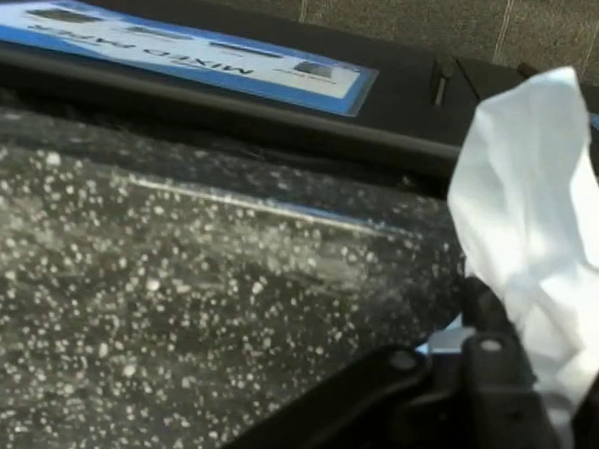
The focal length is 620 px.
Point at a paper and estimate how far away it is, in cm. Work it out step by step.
Location: (525, 198)
Opposite edges: (502, 94), (578, 405)
Span in pixels = sqrt((578 - 502)**2 + (405 - 94)**2) = 320 px
Physical span ~ 7.2 cm
Distance from the camera = focal length * physical span / span in pixels = 620 * 7.2 / 320 = 13.9 cm
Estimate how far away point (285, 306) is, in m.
0.186
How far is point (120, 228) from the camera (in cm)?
17.9
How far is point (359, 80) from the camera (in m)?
0.482
